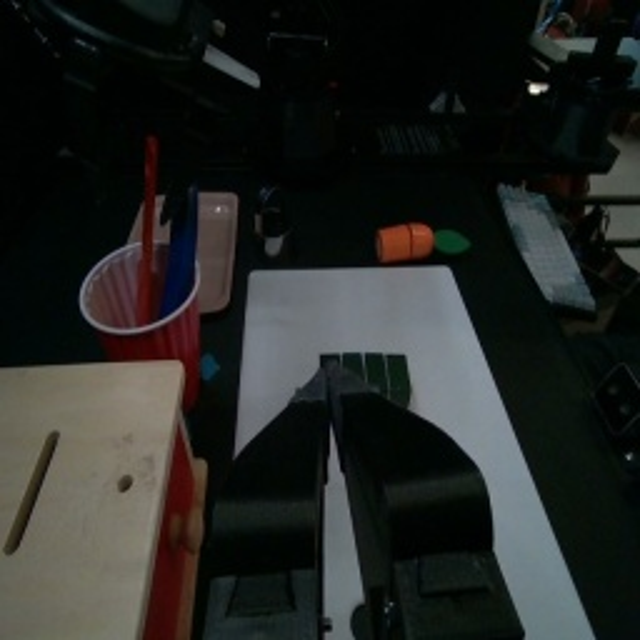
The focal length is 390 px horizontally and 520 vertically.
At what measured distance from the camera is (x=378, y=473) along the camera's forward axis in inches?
3.08

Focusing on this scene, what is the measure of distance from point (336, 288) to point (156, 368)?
290 millimetres

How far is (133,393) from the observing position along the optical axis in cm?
26.8

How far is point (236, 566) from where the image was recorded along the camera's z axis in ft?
0.228

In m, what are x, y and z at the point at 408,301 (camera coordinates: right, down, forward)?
(0.117, -0.026, 0.514)

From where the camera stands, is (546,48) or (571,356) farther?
(546,48)

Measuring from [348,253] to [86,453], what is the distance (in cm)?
41.1

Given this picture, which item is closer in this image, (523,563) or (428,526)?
(428,526)

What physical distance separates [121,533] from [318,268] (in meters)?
0.386

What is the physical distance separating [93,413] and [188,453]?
0.281 feet

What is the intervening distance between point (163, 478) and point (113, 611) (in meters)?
0.057

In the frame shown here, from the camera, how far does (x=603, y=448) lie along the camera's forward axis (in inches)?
15.20

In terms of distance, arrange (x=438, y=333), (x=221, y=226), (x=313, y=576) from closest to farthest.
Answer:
(x=313, y=576), (x=438, y=333), (x=221, y=226)

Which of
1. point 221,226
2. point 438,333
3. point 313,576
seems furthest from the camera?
point 221,226

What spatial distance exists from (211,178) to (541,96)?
680 mm

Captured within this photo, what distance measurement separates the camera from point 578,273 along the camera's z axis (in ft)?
2.382

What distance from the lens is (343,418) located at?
0.350ft

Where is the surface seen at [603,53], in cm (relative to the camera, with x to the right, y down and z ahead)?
(49.9, -36.1, 67.4)

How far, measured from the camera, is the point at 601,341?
1.979 feet

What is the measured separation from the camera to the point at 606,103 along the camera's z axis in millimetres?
683

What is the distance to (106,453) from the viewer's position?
241 millimetres

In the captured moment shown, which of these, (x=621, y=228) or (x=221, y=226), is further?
(x=621, y=228)

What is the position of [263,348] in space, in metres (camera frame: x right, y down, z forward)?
(-0.068, 0.020, 0.461)
